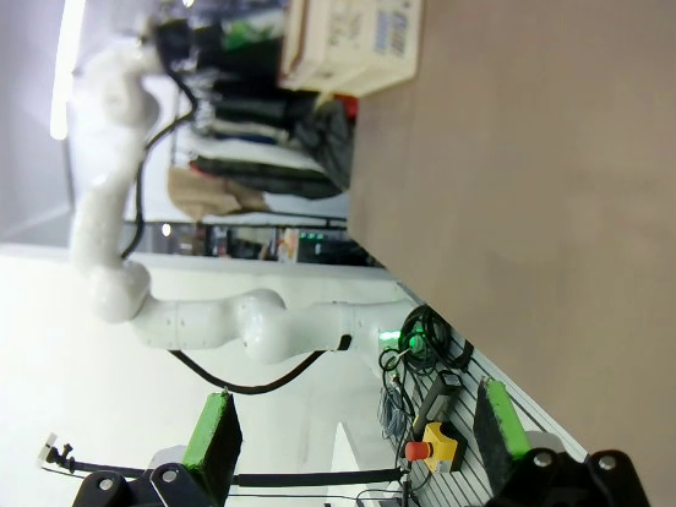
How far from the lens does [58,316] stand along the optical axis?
161.8 cm

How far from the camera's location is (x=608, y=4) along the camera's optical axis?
0.298 m

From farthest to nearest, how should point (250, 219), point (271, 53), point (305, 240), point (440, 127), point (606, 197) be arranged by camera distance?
point (305, 240)
point (250, 219)
point (271, 53)
point (440, 127)
point (606, 197)

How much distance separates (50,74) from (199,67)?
93.5cm

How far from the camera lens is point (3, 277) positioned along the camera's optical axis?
1.527m

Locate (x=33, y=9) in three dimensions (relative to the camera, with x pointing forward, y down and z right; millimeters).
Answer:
(1659, -1223, -1515)

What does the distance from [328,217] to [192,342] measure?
3.561ft

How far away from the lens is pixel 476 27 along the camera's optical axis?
526 mm

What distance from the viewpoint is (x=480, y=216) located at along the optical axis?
0.520 meters

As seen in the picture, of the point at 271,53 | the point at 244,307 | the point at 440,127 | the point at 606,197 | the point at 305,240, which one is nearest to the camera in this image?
the point at 606,197

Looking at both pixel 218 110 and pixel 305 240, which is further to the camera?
pixel 305 240

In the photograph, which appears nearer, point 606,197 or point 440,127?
point 606,197

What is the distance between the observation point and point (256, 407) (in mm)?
1898

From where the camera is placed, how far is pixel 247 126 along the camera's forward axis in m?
1.721

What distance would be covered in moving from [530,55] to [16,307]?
198.4 centimetres

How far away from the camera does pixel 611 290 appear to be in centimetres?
31.0

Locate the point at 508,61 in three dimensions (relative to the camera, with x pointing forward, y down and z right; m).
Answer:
(0.458, -0.218, 0.193)

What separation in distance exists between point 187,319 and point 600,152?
2.693ft

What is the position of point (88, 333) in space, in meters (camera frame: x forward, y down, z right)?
(1.661, 0.328, -1.030)

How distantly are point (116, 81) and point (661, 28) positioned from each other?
870mm

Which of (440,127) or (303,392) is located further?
(303,392)

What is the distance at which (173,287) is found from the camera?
1.731 m

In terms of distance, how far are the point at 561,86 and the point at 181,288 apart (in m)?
1.631
